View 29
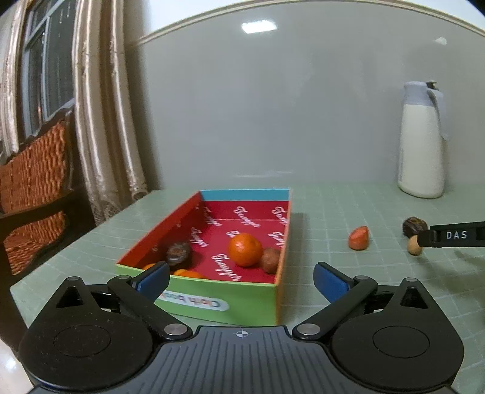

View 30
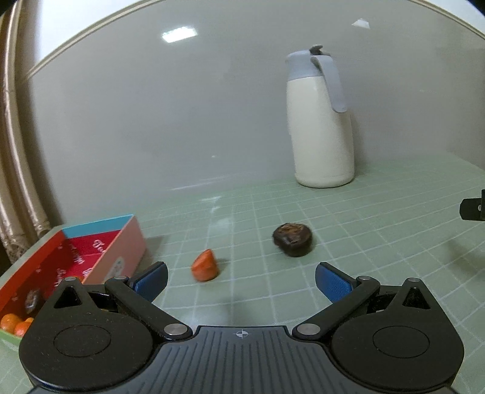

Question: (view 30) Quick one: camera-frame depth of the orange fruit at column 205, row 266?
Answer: The camera is 0.235 metres from the orange fruit at column 205, row 266.

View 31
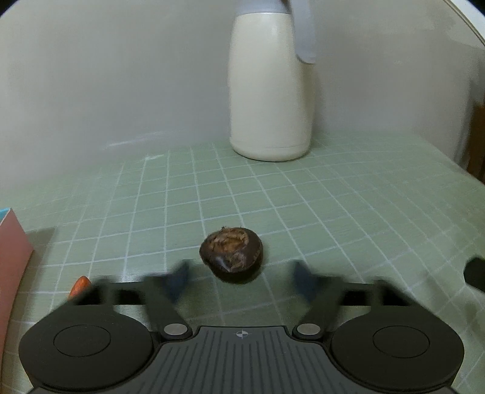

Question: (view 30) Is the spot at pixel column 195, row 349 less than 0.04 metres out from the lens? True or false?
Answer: false

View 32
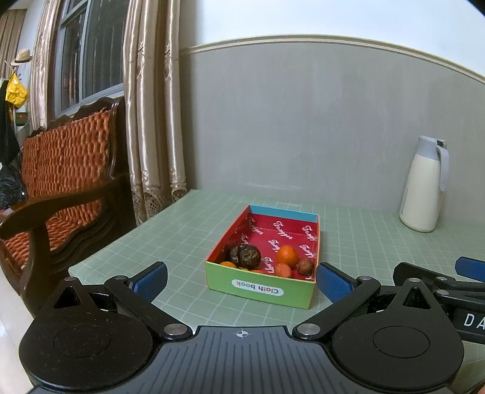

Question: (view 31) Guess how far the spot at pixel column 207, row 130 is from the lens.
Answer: About 0.399 metres.

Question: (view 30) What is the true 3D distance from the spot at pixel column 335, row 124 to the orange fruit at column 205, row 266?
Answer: roughly 0.321 metres

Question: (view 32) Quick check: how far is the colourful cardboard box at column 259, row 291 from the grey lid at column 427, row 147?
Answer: That's roughly 0.570 metres.

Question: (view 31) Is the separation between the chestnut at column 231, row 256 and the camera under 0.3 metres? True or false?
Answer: true

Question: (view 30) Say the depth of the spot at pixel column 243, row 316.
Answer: Approximately 0.185 metres.

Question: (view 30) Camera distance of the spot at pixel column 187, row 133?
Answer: 0.504 metres or so.

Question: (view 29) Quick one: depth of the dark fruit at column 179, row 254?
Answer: About 0.285 metres.

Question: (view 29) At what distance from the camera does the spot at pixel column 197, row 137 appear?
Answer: The depth is 0.660 metres.

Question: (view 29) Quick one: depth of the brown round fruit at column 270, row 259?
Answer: Approximately 0.253 metres.

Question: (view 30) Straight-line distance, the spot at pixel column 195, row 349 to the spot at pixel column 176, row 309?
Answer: 0.173 metres or so.

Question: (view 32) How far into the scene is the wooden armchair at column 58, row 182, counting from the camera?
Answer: Maybe 0.968 metres.

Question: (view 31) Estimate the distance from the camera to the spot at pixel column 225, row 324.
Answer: Looks like 0.135 metres.

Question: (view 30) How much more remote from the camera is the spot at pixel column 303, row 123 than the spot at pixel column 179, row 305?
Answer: The spot at pixel column 303, row 123 is farther by 0.170 metres.

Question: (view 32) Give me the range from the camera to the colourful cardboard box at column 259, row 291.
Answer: Estimated at 0.325 metres.

